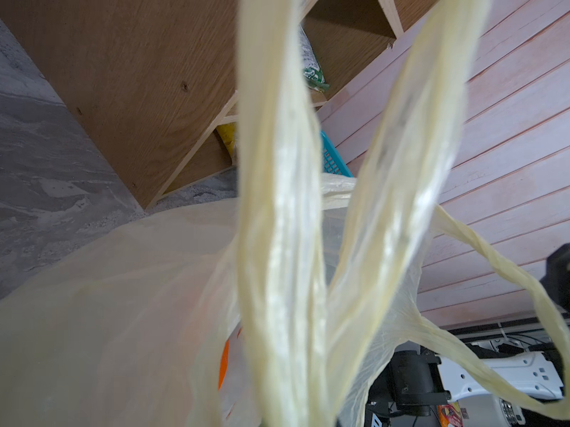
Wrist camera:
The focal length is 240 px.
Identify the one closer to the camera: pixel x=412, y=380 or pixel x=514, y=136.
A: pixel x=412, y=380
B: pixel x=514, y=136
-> A
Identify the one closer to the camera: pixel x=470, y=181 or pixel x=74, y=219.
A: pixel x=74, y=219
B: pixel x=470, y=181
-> A
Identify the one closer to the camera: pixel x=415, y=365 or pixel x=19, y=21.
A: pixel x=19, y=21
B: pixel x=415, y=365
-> A
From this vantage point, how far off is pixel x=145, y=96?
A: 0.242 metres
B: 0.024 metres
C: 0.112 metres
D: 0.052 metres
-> A
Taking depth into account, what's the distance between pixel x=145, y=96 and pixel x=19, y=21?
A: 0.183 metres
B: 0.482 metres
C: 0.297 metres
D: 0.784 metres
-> A
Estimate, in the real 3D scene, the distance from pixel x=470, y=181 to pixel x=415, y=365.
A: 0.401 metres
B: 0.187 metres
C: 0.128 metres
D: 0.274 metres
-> A
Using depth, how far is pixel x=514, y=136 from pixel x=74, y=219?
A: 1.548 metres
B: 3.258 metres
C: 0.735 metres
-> C
